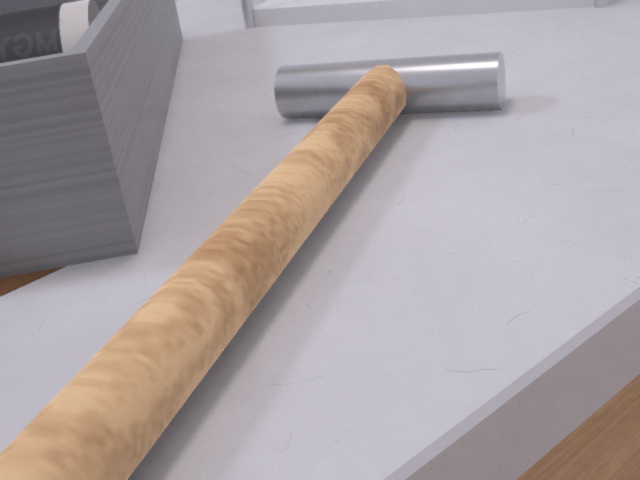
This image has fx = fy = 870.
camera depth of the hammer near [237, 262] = 24.9 cm.
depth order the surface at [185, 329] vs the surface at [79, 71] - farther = The surface at [79, 71].
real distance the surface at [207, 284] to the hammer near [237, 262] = 1.6 cm.
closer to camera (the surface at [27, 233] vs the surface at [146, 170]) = The surface at [27, 233].
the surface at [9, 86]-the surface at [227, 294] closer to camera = The surface at [227, 294].
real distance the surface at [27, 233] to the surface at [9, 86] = 5.4 cm.
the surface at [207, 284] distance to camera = 23.6 cm.
